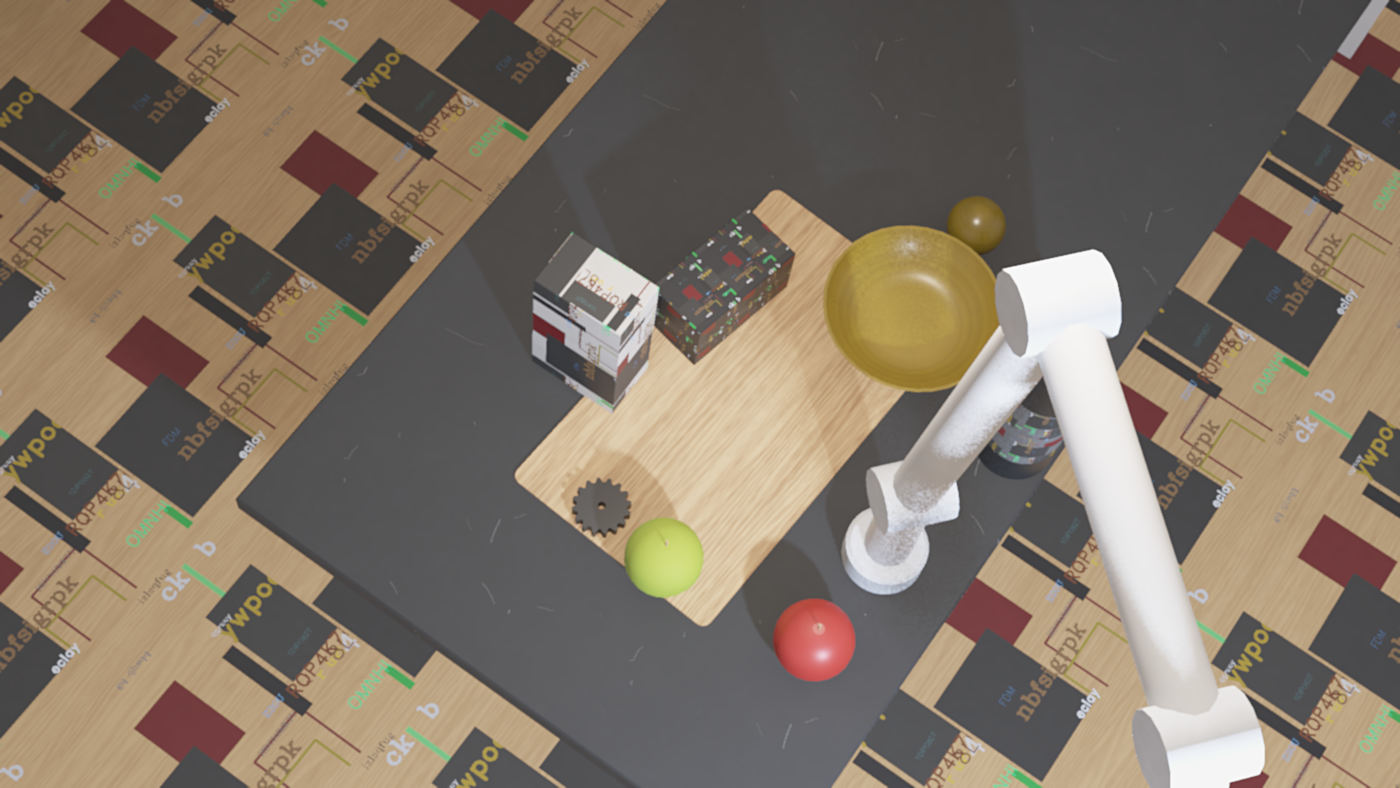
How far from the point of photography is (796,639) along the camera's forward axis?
187.2 centimetres

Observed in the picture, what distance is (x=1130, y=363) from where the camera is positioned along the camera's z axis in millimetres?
2767

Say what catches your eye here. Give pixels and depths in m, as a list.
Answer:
- ball (977, 224): 2.055 m

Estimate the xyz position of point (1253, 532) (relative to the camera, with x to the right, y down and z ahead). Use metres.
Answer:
(0.685, 0.171, 2.689)

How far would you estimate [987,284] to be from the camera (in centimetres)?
205.5

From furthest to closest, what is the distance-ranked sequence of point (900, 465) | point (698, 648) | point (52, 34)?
1. point (52, 34)
2. point (698, 648)
3. point (900, 465)

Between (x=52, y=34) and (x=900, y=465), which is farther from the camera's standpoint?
(x=52, y=34)

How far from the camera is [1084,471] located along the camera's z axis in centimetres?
135.9

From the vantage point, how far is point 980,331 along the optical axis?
2049 mm

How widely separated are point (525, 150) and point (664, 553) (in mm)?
1055

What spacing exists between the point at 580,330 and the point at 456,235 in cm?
90.9

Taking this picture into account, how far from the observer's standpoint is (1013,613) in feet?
8.602

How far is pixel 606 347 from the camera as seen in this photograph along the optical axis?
188.5 centimetres

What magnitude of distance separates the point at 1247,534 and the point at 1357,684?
22.1 centimetres

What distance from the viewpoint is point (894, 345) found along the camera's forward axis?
205.1 cm

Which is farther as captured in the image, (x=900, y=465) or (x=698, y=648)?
(x=698, y=648)

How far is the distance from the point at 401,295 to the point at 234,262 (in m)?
0.213

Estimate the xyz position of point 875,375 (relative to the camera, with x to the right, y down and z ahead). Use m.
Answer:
(0.163, -0.017, 2.012)
